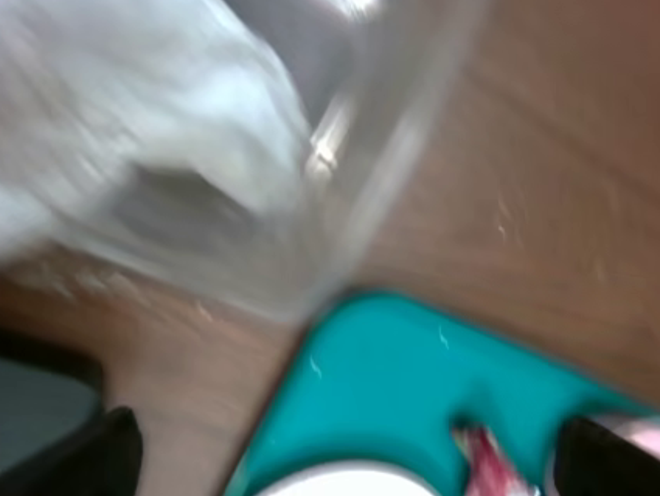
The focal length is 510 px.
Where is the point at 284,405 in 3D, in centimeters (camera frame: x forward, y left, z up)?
(33.5, 3.0, -10.4)

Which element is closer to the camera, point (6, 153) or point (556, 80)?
point (6, 153)

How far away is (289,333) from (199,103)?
0.502 ft

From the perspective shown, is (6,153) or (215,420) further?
(215,420)

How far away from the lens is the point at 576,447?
0.085 m

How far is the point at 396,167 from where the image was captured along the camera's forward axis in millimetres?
318

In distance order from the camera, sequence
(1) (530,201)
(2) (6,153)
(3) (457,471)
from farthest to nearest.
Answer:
(3) (457,471) > (1) (530,201) > (2) (6,153)

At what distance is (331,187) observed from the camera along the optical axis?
0.313m

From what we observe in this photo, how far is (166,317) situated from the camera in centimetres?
30.9

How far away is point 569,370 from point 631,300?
0.073 metres

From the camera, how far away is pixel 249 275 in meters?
0.314

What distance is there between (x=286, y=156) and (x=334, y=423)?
0.619 feet

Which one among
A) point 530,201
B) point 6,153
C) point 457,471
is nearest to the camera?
point 6,153

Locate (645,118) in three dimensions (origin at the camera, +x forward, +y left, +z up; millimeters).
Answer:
(348, -225, 92)

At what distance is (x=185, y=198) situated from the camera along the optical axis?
295 millimetres

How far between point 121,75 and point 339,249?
155 mm

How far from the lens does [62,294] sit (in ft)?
0.962

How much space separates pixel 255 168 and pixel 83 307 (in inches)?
5.34

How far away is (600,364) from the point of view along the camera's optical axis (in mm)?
388

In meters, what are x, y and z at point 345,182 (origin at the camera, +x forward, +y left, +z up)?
(0.314, -0.010, 0.040)

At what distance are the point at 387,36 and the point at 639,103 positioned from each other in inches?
7.49

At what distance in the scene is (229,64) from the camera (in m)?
0.253

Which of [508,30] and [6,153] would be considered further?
[508,30]
